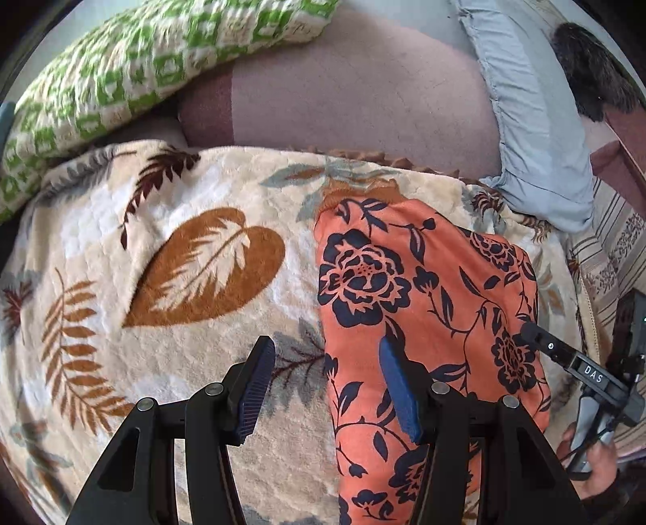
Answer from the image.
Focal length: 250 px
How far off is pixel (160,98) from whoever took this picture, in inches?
Its depth is about 8.4 in.

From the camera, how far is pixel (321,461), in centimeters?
Somewhere near 17.2 cm.

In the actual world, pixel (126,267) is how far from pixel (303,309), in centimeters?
That's roughly 19.6 cm.

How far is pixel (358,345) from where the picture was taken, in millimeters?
Pixel (358,345) sits about 164 mm away.

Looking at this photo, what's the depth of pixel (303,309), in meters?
0.229 m, roughly.

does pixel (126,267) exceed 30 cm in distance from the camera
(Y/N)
N.

